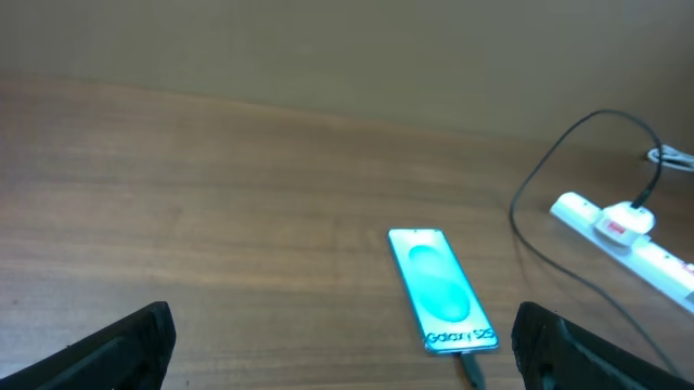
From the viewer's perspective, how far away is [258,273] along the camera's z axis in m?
0.326

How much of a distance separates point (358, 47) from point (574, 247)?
43.2cm

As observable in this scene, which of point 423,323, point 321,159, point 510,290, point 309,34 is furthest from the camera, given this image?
point 309,34

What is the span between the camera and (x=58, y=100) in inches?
19.44

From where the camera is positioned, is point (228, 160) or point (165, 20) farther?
point (165, 20)

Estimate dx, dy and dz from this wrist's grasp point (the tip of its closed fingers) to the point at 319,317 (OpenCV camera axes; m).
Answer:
(-0.023, 0.071, 0.206)

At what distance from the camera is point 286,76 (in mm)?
591

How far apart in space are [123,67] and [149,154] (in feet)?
0.739

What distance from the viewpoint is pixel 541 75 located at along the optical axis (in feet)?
2.072

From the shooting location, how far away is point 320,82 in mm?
604

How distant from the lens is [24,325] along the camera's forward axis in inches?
9.84

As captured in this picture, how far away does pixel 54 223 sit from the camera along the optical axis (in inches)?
12.78

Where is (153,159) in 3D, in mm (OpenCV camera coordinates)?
(-239, -45, 430)

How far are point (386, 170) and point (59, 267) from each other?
384mm

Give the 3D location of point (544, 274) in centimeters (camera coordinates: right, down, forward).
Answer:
(22.6, 9.0, 40.0)

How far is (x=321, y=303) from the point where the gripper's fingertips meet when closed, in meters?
0.228

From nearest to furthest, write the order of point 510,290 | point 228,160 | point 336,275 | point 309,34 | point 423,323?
point 423,323
point 336,275
point 510,290
point 228,160
point 309,34

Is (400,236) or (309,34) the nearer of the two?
(400,236)

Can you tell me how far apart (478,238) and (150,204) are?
1.232 ft

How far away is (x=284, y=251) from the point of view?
1.157 feet

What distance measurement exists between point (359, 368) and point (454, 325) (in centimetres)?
9.7

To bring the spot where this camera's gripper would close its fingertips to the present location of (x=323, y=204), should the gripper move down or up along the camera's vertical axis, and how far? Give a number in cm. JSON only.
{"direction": "up", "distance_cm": 2.4}

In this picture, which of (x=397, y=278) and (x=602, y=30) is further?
(x=602, y=30)

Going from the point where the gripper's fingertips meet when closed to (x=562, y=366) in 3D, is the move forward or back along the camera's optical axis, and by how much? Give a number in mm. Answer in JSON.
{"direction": "back", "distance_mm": 20}

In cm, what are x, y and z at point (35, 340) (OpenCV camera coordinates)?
(-21.8, 10.1, 24.4)

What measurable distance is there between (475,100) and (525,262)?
35.4 cm

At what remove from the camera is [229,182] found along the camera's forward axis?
1.384 ft
